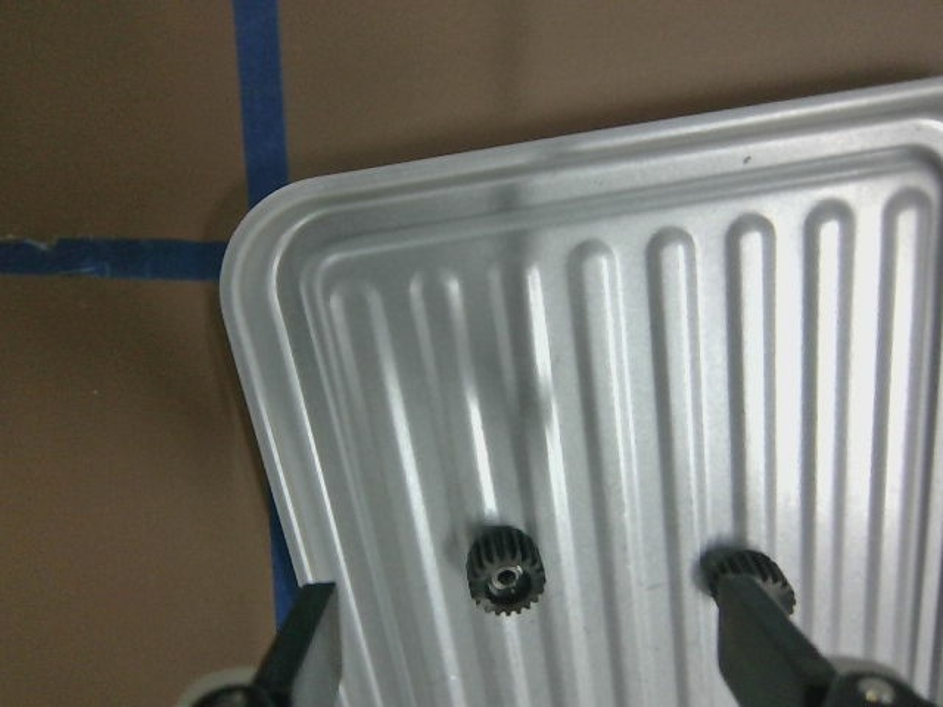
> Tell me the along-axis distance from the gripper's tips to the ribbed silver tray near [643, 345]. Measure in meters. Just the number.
0.026
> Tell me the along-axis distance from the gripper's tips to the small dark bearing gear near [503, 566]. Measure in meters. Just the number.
0.027
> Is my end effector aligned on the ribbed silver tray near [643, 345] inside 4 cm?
Nope
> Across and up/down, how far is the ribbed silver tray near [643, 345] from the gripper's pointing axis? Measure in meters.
right by 0.032, then up by 0.057
